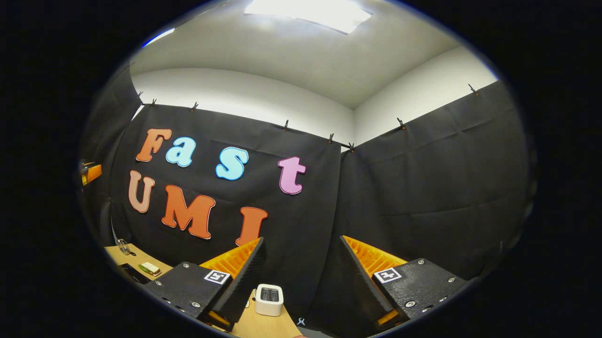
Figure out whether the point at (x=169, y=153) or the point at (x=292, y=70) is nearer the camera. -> The point at (x=169, y=153)
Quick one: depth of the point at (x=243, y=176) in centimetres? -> Around 83.6 cm
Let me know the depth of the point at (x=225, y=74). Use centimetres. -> Around 163.3 cm
